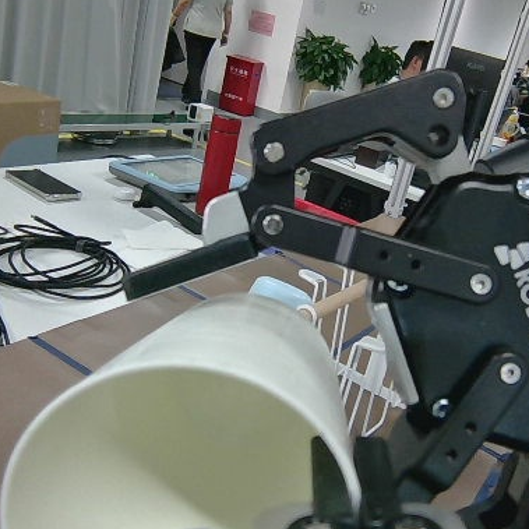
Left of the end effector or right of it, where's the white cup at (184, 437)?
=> The white cup at (184, 437)? left.
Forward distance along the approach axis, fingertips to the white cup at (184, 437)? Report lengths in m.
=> Something like 0.039 m.
